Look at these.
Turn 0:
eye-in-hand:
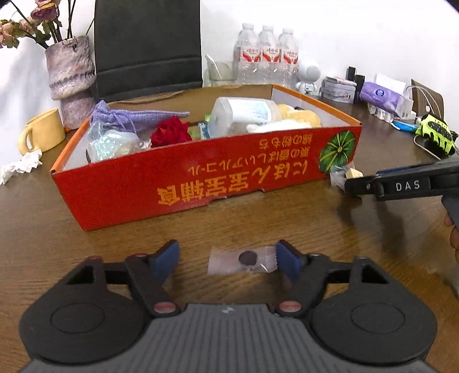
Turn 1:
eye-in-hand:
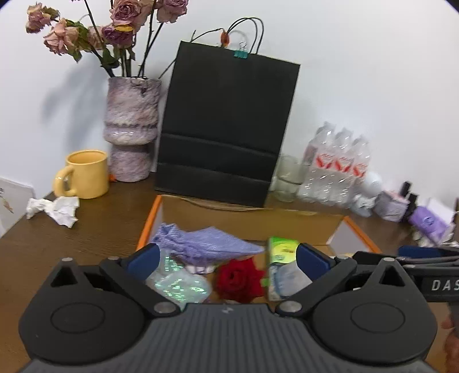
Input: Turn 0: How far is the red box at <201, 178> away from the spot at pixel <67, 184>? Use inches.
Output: It's about 4.6 inches.
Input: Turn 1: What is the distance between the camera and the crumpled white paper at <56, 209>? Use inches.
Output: 11.4 inches from the camera.
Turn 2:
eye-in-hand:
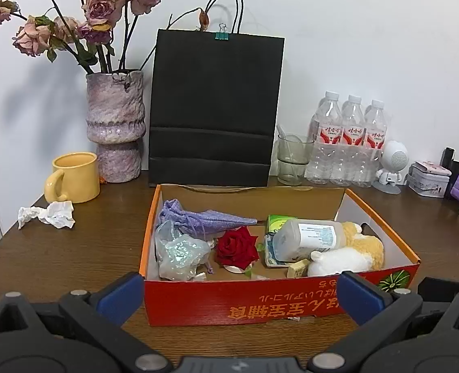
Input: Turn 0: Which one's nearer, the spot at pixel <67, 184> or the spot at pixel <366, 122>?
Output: It looks like the spot at pixel <67, 184> is nearer.
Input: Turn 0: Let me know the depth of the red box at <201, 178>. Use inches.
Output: I'd estimate 7.2 inches.
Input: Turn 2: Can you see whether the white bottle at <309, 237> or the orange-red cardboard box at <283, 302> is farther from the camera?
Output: My answer is the white bottle.
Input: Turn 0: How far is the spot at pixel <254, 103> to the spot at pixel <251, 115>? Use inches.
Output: I'd say 0.8 inches.
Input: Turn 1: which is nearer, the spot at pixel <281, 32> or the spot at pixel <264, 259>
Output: The spot at pixel <264, 259> is closer to the camera.
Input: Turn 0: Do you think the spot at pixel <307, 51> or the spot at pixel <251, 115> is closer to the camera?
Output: The spot at pixel <251, 115>, I think.
